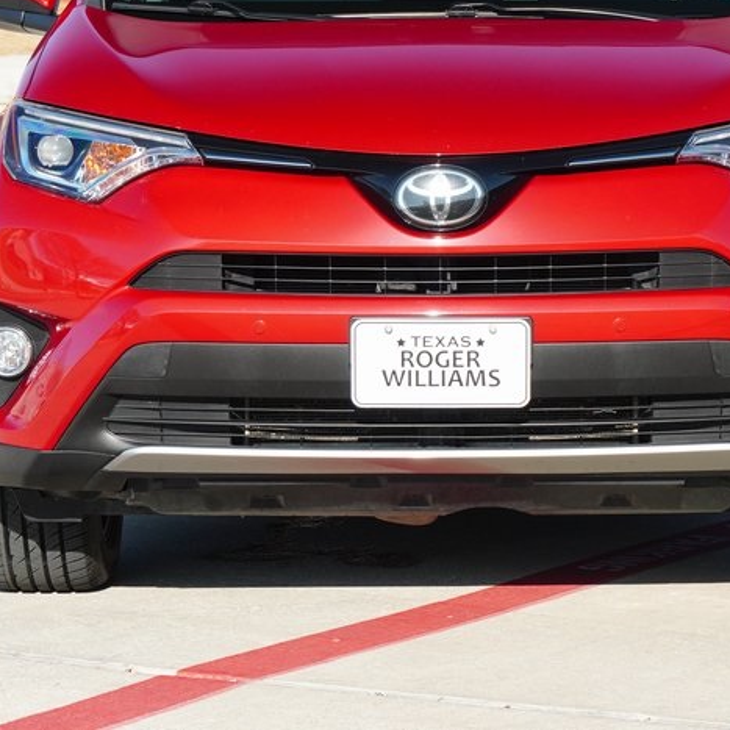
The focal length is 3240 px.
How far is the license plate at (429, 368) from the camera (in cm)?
549.0
